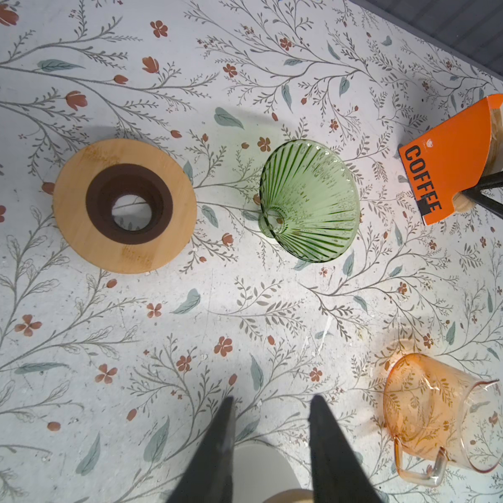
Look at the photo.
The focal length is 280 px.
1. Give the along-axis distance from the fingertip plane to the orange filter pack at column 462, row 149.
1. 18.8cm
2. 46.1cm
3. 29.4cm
3
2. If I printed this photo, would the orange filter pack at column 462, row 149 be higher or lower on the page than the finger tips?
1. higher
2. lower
1
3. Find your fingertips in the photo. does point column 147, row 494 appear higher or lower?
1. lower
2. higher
1
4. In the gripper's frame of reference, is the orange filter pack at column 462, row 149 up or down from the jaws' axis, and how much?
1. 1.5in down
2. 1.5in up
2
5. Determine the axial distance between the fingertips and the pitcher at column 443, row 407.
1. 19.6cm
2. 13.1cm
2
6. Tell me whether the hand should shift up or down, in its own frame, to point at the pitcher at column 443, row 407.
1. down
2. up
1
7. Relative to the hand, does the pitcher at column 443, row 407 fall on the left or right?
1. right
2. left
1
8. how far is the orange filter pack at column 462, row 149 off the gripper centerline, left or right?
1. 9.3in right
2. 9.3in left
1
